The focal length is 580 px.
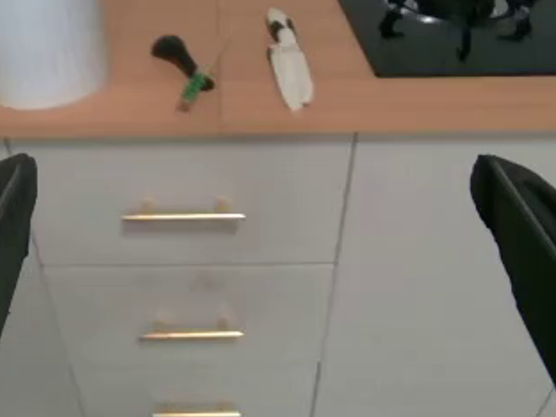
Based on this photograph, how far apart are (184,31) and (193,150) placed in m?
0.224

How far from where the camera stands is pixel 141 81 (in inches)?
25.53

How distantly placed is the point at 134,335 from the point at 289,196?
0.326 m

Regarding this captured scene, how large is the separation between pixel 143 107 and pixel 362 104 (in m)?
0.238

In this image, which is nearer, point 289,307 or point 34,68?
point 34,68

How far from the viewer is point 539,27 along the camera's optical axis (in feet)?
2.713

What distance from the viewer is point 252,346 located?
2.845 feet

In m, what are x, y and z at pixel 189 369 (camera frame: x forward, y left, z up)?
(0.891, 0.135, -0.245)

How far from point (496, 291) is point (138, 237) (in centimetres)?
49.2

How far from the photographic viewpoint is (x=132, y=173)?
0.644 meters

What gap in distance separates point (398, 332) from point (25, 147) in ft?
1.885

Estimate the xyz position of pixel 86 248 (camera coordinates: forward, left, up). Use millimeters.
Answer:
(714, 240, -50)

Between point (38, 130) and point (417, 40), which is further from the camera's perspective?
point (417, 40)

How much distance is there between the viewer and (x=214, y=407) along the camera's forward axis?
0.967 meters

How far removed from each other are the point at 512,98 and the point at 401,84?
0.121 metres

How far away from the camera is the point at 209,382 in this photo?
3.006 ft

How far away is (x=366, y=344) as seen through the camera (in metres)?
0.888

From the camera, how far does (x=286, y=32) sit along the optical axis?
2.416 ft

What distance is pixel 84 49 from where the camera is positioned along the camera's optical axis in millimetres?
599

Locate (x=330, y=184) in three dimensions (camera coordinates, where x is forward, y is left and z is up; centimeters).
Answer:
(68.4, -5.9, 2.8)
